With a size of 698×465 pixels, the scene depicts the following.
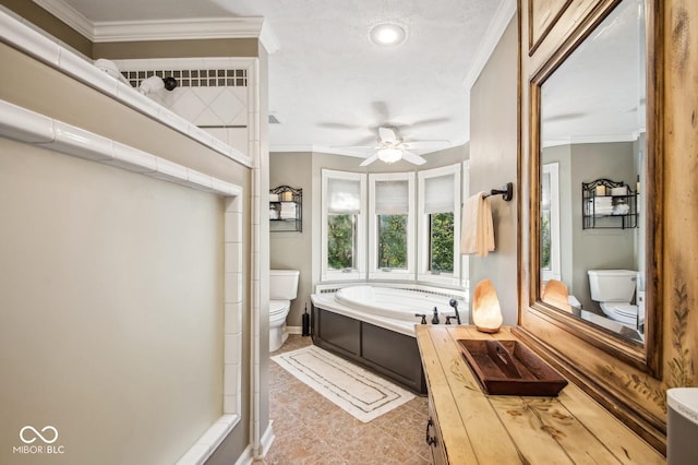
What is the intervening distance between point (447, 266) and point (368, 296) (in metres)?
1.16

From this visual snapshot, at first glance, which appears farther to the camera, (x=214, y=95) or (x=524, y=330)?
(x=214, y=95)

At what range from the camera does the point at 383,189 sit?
438cm

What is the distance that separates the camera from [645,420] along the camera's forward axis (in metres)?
0.64

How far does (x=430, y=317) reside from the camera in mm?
2619

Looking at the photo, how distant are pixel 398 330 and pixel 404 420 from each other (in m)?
0.67

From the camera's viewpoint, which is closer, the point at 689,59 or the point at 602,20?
the point at 689,59

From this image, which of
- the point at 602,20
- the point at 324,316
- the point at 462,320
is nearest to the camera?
the point at 602,20

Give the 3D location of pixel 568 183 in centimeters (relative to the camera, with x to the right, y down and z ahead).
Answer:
(76, -17, 102)

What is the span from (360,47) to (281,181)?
241 centimetres

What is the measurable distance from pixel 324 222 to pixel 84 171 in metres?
3.41

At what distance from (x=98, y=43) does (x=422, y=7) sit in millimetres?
2014

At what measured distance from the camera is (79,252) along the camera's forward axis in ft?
2.62

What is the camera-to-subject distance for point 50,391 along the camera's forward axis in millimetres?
727

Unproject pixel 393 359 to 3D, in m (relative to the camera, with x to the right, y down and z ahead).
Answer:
(0.40, 1.14, 2.63)

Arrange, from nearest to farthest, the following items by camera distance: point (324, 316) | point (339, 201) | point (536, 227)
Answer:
point (536, 227)
point (324, 316)
point (339, 201)

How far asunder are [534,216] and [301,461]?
1.86 metres

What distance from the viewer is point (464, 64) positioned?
2.15 m

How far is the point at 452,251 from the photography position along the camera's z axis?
3.97 metres

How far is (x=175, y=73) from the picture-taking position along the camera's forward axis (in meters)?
1.87

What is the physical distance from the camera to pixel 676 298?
597mm

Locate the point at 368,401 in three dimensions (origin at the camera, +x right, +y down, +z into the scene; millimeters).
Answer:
(154, 1363, 2373)

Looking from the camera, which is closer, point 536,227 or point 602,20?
point 602,20
